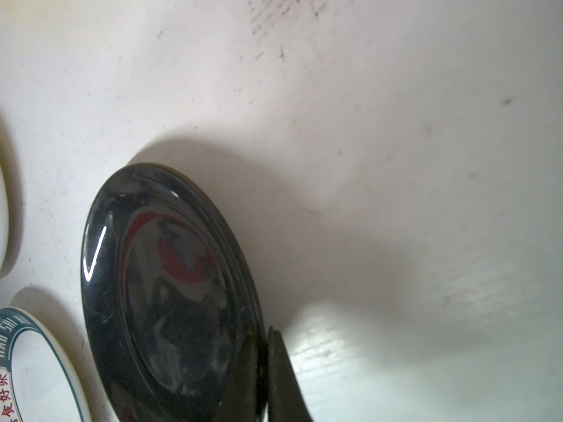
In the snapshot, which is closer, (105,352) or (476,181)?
(476,181)

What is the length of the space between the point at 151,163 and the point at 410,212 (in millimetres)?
127

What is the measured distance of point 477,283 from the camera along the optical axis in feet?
0.294

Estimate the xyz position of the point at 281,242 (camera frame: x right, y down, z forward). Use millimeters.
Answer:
(-1, 14, 113)

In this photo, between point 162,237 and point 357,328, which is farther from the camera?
point 162,237

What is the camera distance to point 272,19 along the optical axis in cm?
10.3

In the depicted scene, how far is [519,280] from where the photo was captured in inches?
3.36

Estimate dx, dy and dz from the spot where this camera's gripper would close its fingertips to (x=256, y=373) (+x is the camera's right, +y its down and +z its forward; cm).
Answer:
(0.1, -0.3, -2.2)

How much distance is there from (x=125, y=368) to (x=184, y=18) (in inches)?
7.90

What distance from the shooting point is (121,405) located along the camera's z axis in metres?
0.149

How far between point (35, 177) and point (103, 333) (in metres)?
0.141

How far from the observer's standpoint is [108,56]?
13.9cm

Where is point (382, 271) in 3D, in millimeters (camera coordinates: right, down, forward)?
(40, 23, 100)

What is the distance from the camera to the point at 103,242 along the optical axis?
5.80 inches

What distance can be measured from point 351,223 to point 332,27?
0.243ft

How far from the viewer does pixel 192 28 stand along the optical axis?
0.382ft

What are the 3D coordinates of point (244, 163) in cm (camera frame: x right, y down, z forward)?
(-1.8, -2.2, 11.4)

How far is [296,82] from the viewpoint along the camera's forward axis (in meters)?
0.102

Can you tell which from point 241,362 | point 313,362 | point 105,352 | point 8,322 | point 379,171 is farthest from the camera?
point 8,322

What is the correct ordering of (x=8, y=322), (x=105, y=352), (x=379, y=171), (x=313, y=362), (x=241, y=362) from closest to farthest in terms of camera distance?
(x=241, y=362)
(x=379, y=171)
(x=313, y=362)
(x=105, y=352)
(x=8, y=322)

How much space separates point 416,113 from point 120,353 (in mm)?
207

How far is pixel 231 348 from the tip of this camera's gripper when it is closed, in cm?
4.1

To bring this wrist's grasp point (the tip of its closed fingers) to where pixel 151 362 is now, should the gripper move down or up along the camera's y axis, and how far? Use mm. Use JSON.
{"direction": "down", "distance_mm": 41}

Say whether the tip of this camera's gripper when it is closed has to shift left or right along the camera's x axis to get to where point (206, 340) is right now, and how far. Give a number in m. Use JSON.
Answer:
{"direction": "left", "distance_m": 0.034}

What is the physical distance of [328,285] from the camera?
10.9 cm

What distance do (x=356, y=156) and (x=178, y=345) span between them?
0.139 m

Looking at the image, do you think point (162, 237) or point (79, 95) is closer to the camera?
point (162, 237)
